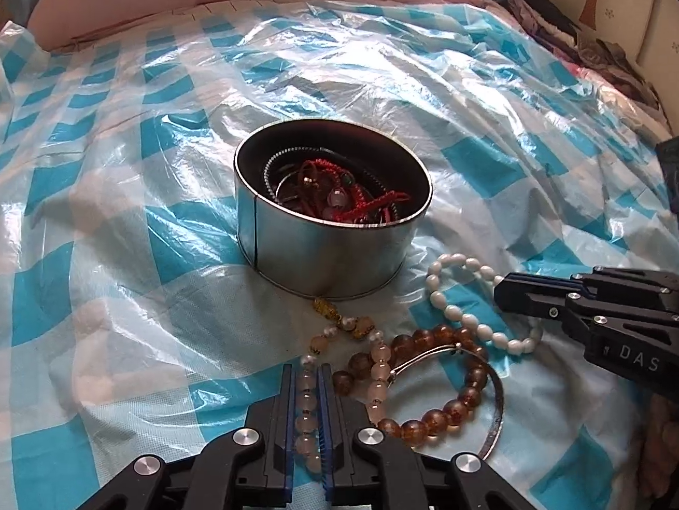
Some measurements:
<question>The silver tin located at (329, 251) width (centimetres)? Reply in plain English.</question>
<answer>Somewhere near 8 cm.</answer>
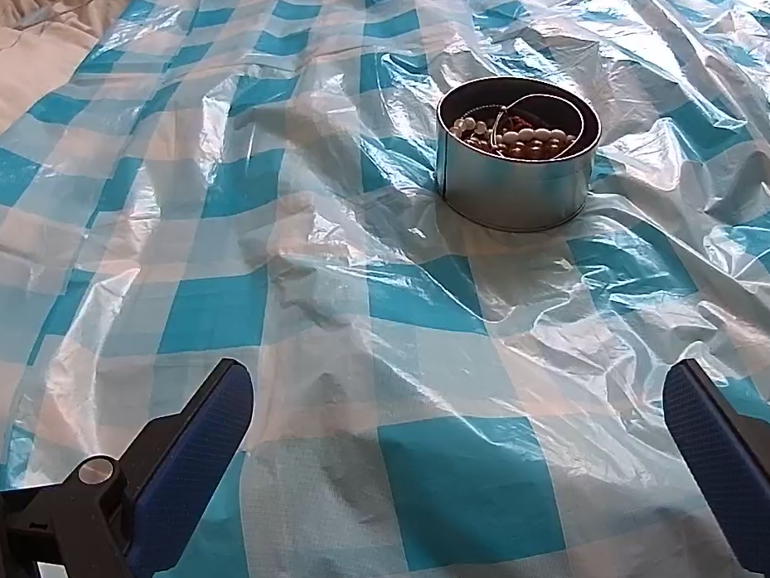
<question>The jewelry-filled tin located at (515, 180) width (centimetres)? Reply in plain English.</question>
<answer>Somewhere near 9 cm.</answer>
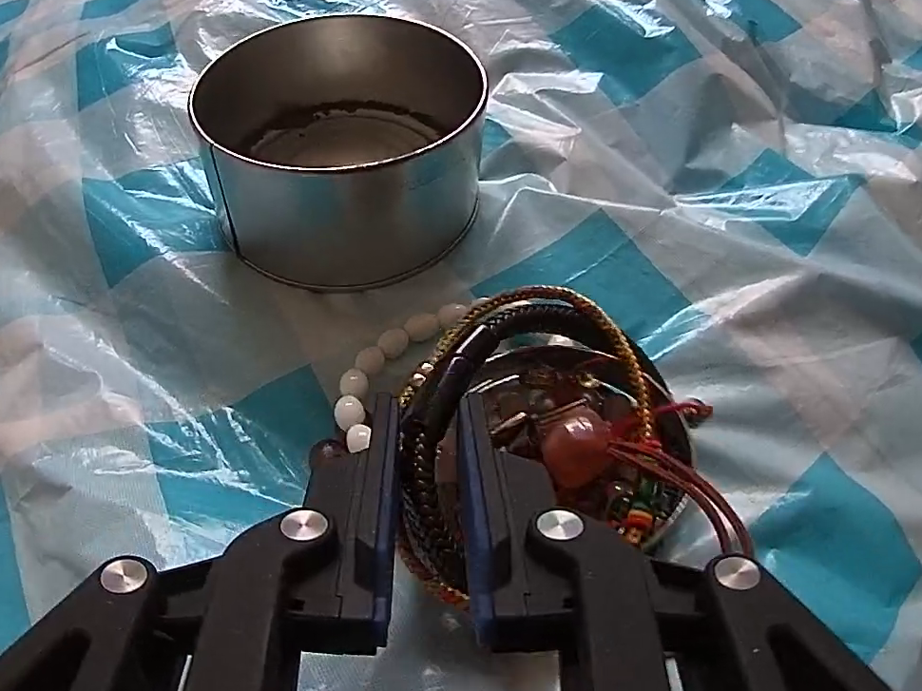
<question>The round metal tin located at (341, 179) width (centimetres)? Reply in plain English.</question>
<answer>Somewhere near 8 cm.</answer>
